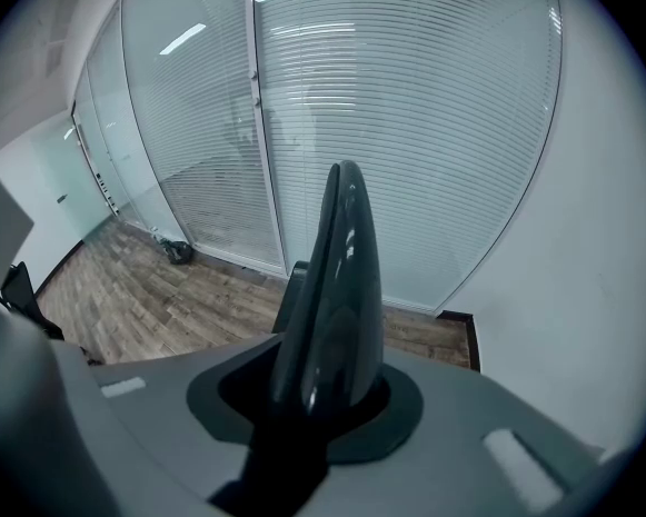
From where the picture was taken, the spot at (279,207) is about 84 centimeters away.
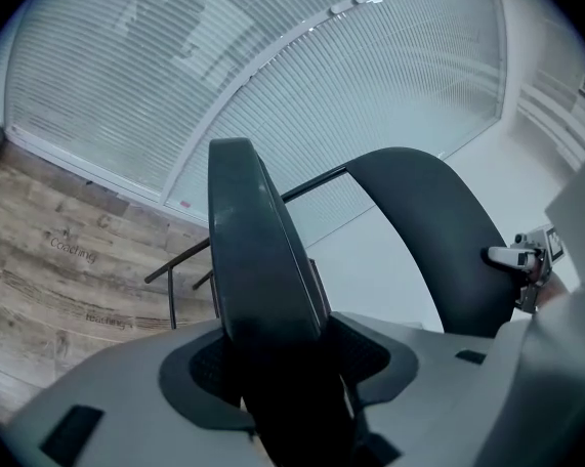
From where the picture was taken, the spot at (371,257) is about 113 centimeters away.
